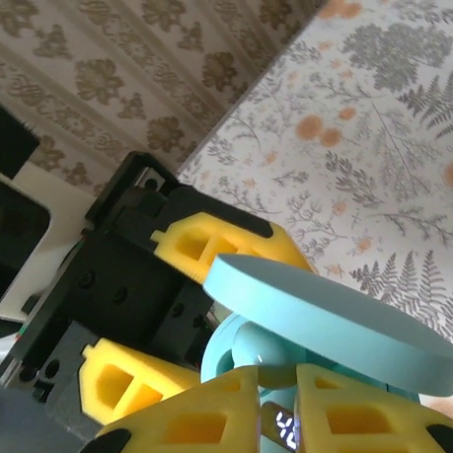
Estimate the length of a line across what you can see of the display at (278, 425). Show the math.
Real size ≈ 1.1 cm
Edge pixels: (277, 404), (279, 444)
Apparent size = √((279 − 277)² + (444 − 404)²) = 40 px
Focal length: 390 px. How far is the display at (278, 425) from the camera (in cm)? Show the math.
Distance = focal length × real size / apparent size = 390 × 1.1 / 40 = 10.7 cm
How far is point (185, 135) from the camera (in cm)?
68.6
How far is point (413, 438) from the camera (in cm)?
5.9
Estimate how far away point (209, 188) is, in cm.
59.0
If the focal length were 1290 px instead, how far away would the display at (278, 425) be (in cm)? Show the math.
Distance = focal length × real size / apparent size = 1290 × 1.1 / 40 = 35.5 cm
